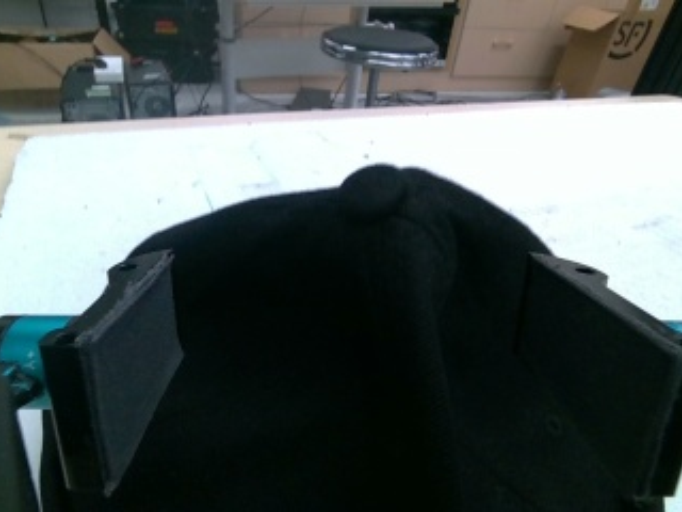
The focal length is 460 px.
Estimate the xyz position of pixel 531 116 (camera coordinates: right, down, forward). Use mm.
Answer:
(219, -162, 554)

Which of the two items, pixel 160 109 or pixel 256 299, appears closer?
pixel 256 299

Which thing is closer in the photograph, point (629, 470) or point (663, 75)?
point (629, 470)

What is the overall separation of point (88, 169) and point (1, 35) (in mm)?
2603

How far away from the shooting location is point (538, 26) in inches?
117.91

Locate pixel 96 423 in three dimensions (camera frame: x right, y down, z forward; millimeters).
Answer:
(-36, 25, 65)

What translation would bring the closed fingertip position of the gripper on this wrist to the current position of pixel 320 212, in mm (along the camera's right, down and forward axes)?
(-5, -18, 0)

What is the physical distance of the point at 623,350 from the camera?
76 mm

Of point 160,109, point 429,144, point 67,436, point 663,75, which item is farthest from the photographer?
point 160,109

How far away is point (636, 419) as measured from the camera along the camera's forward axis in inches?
2.89

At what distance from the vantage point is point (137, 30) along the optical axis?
246.1 centimetres

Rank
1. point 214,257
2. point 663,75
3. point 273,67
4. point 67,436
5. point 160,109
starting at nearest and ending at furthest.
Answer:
1. point 67,436
2. point 214,257
3. point 663,75
4. point 160,109
5. point 273,67

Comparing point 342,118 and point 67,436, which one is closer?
point 67,436

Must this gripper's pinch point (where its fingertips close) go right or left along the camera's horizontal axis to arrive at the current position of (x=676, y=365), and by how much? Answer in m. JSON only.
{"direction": "right", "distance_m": 0.046}

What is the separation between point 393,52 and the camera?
1.185 metres

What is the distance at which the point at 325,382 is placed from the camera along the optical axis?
0.384ft

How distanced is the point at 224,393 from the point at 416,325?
45 mm

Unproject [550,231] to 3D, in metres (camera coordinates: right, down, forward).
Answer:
(0.145, -0.017, 0.335)

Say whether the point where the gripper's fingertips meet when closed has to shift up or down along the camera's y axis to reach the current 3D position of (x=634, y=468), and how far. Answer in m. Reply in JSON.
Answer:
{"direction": "down", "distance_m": 0.025}

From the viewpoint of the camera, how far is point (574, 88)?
9.643 ft

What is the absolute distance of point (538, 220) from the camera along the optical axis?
0.345 m

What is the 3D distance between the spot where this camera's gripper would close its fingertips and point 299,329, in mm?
17

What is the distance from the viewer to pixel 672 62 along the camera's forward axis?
4.247ft

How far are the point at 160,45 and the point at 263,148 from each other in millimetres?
2563

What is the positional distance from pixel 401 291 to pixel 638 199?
38.0cm

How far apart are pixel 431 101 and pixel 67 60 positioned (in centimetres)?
198.9

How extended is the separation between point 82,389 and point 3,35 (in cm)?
292.7
